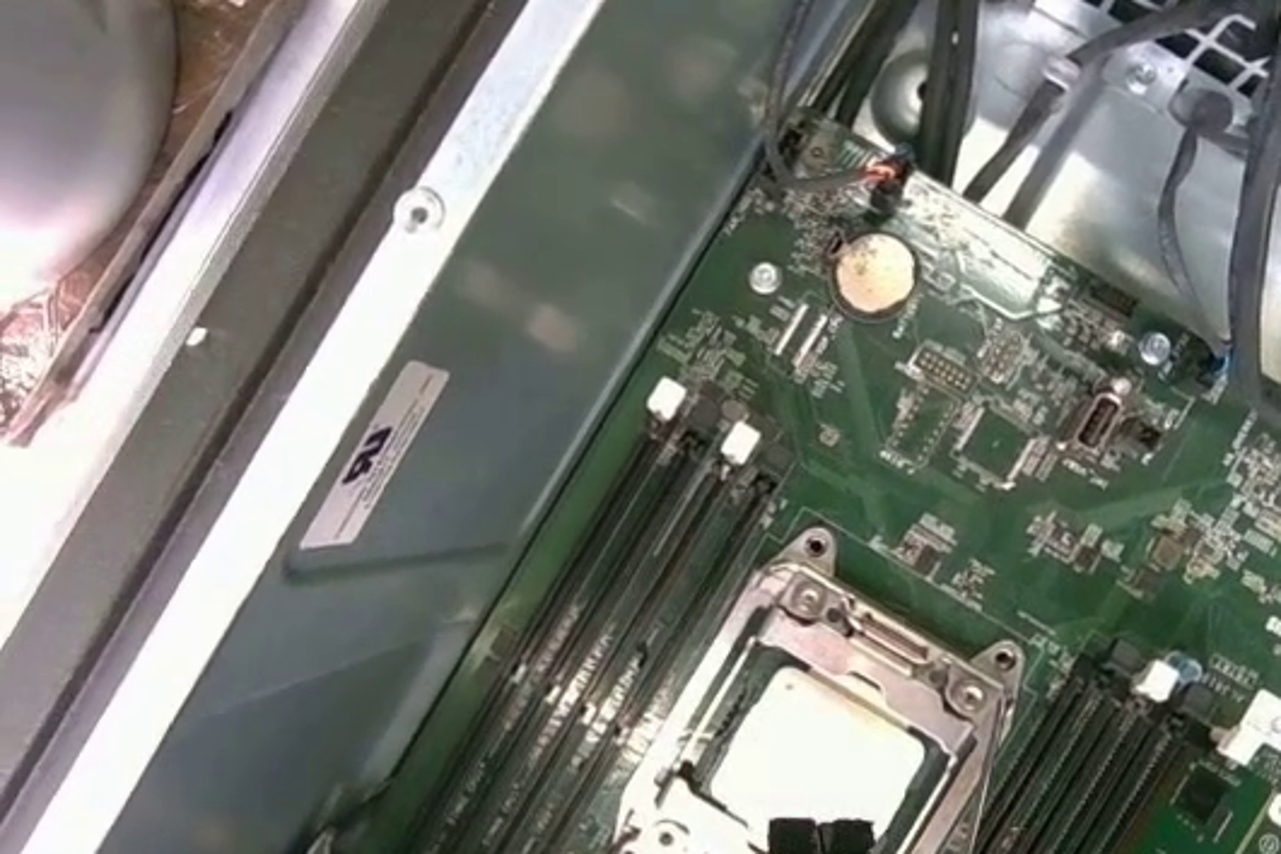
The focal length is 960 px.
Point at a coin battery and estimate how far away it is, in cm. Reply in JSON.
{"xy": [872, 268], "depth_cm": 23.9}
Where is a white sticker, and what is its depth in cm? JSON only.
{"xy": [375, 454], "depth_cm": 13.6}
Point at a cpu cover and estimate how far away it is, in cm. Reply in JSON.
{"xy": [954, 710], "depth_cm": 23.7}
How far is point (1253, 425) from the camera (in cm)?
24.3
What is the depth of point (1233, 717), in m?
0.24
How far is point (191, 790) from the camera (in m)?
0.15
